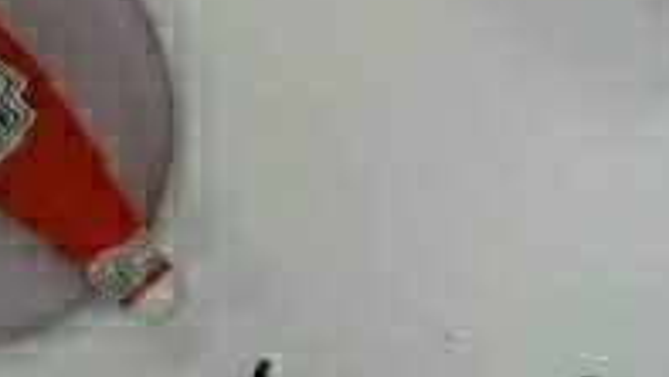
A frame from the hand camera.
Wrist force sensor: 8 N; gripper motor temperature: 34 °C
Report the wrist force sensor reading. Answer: 8 N
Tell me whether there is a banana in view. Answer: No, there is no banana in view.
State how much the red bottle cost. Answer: Can't tell from a photo.
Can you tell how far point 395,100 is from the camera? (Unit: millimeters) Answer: Approximately 578 mm.
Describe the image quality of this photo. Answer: The photo is blurry and low-resolution, with blocky compression artifacts.
